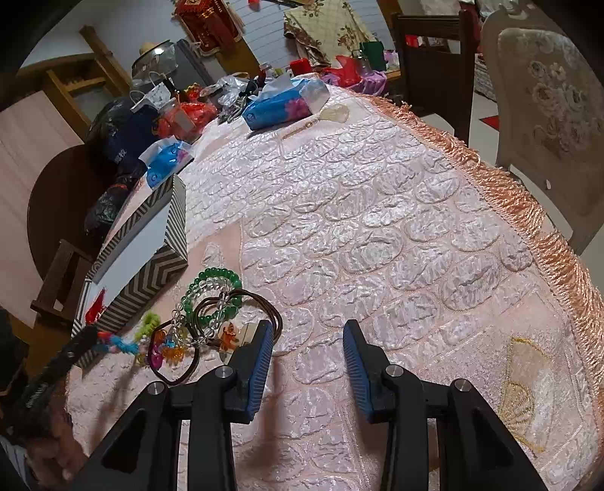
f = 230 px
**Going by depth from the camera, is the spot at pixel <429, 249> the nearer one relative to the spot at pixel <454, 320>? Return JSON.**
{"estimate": false}

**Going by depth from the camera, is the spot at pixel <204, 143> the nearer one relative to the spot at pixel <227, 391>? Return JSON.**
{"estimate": false}

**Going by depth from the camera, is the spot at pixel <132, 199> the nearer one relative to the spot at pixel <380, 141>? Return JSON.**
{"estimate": false}

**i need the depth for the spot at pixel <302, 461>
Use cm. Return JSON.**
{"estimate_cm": 9}

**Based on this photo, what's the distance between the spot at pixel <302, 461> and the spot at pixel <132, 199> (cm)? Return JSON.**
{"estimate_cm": 85}

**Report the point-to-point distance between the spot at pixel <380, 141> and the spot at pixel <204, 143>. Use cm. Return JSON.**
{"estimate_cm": 50}

